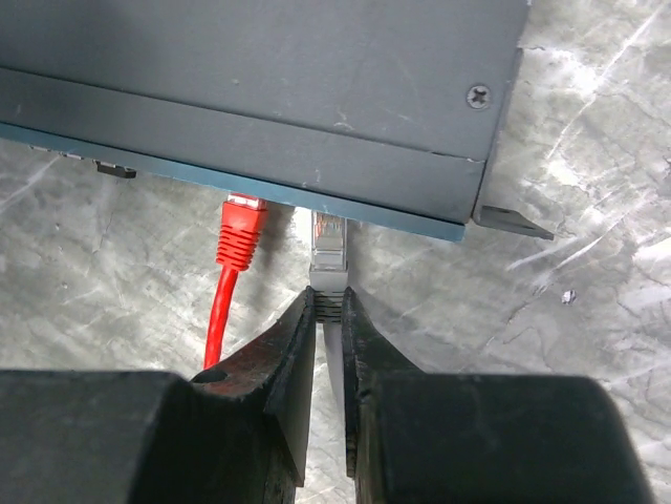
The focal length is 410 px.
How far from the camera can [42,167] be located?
0.572ft

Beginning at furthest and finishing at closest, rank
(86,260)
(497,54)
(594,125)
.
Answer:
(86,260) → (594,125) → (497,54)

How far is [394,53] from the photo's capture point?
3.83 inches

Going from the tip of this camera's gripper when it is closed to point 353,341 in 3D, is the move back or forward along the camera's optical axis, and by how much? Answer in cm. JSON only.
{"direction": "back", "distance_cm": 5.4}

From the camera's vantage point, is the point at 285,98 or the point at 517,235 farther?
the point at 517,235

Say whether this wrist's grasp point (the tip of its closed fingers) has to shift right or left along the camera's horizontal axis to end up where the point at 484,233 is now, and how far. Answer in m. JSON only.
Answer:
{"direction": "right", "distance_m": 0.055}

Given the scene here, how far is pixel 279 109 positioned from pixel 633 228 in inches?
4.69

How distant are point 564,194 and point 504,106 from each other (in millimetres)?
57

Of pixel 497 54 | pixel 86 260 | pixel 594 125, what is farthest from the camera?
pixel 86 260

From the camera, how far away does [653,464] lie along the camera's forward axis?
15.0 cm

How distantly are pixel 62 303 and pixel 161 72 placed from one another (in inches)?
5.26

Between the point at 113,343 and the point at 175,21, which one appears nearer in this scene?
the point at 175,21

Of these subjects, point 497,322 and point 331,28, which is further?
point 497,322

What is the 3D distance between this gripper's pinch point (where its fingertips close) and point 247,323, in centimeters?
4.2

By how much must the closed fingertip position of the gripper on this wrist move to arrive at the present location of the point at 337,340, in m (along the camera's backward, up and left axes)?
(0.053, -0.003, -0.004)

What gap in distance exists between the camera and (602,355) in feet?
0.476

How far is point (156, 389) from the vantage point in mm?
33

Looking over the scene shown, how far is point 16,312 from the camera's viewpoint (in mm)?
195

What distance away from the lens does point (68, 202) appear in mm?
175

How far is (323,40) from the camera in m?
0.100

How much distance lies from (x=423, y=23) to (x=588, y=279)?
0.102 metres

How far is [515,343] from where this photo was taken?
0.151 meters

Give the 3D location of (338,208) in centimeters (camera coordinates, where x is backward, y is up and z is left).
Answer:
(-10.9, 1.1, 0.1)

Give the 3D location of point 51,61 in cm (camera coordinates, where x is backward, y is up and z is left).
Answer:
(-11.6, 5.3, 8.3)

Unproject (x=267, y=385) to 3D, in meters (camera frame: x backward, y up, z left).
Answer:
(-0.069, -0.023, 0.013)

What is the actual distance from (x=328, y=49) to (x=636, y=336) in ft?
0.452

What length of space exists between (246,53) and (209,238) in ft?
0.270
